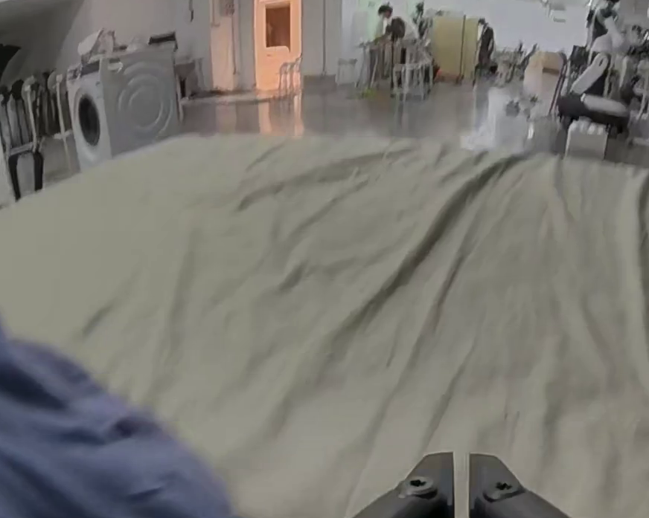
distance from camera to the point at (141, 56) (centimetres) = 240
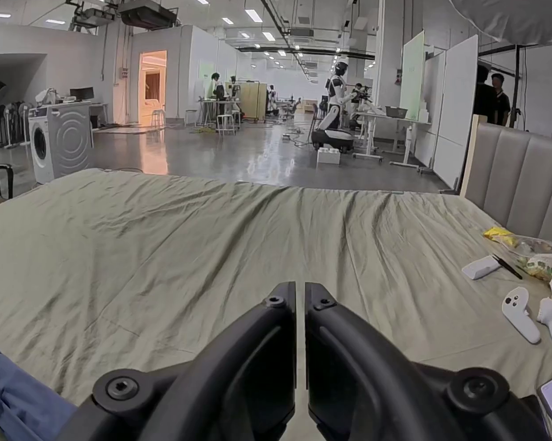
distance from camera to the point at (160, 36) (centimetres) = 553
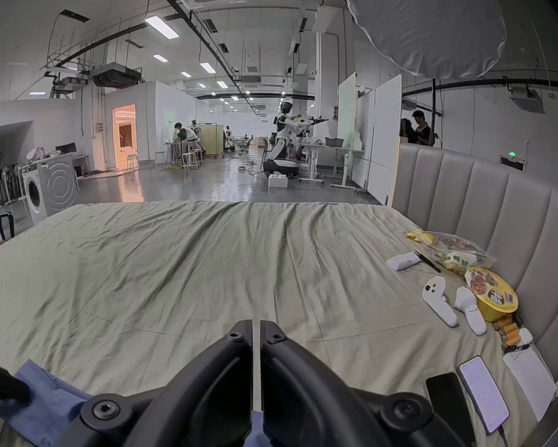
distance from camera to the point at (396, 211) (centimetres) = 98
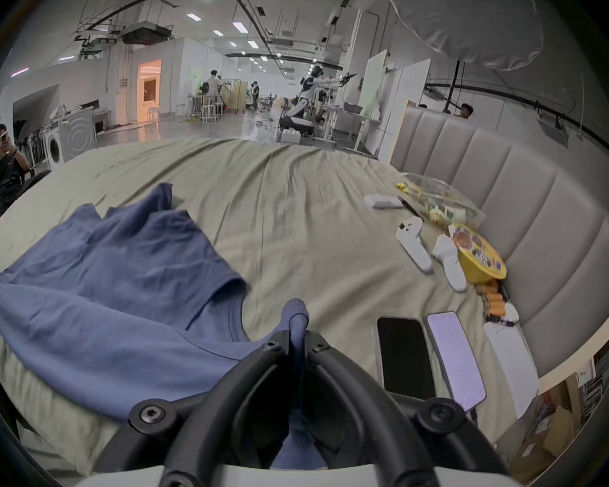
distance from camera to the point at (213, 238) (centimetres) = 30
